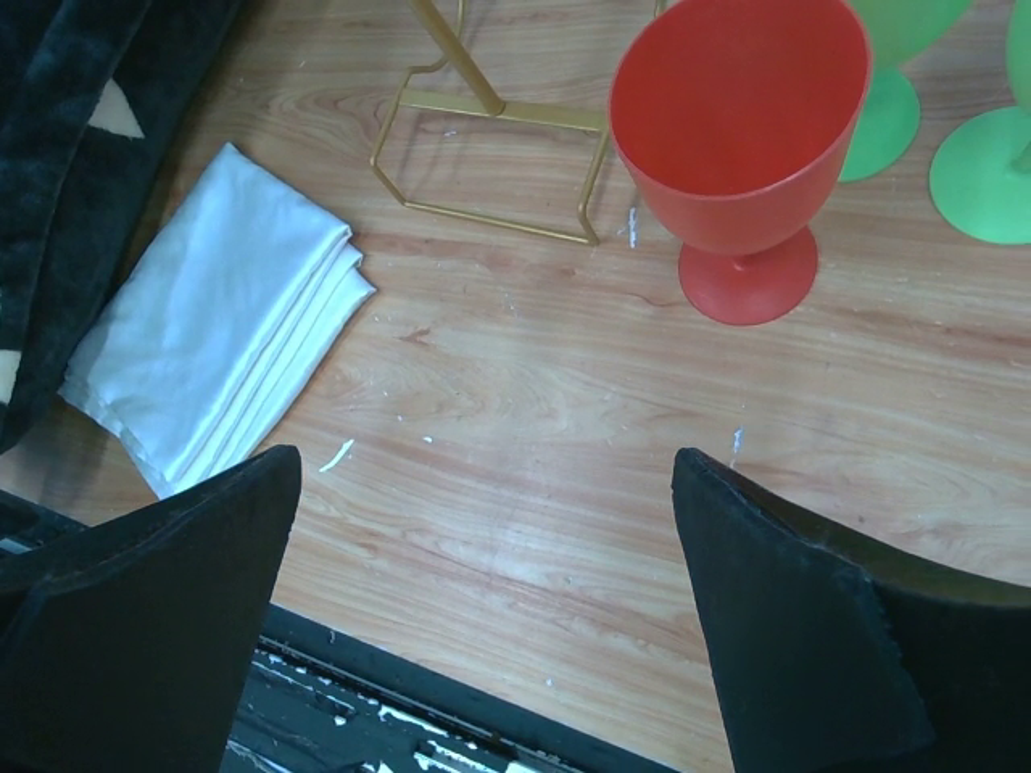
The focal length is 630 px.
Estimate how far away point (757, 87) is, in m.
0.250
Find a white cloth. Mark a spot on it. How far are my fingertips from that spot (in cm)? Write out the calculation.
Where the fingertips would meet: at (483, 465), depth: about 14.9 cm
White cloth: at (227, 314), depth: about 47.4 cm
Ahead = object depth - fingertip depth = 47.4 - 14.9 = 32.5 cm
Right of the fingertips: about -20.8 cm
Down from the fingertips: about -7.1 cm
Distance = sqrt(ahead^2 + right^2 + down^2) = sqrt(32.5^2 + (-20.8)^2 + (-7.1)^2) = 39.2 cm
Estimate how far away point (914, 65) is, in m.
0.343
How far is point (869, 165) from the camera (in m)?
0.341
